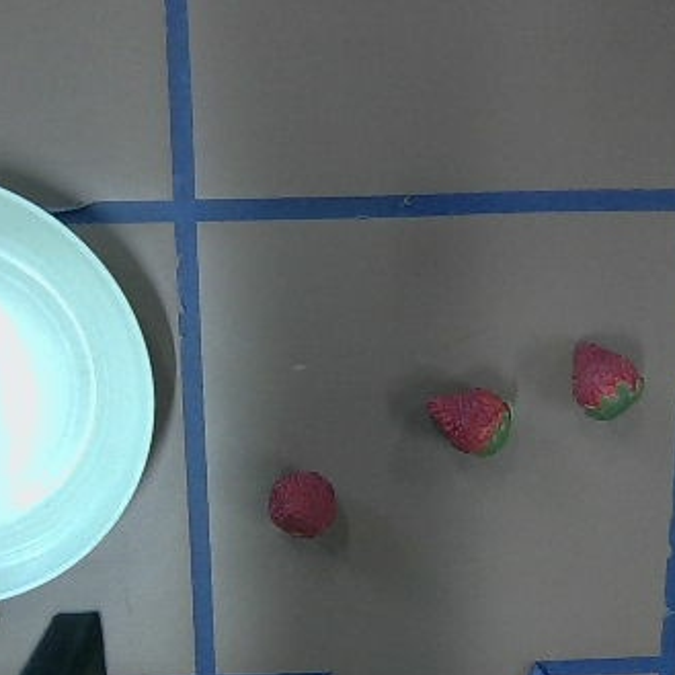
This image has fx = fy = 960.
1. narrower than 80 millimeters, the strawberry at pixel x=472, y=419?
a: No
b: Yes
b: Yes
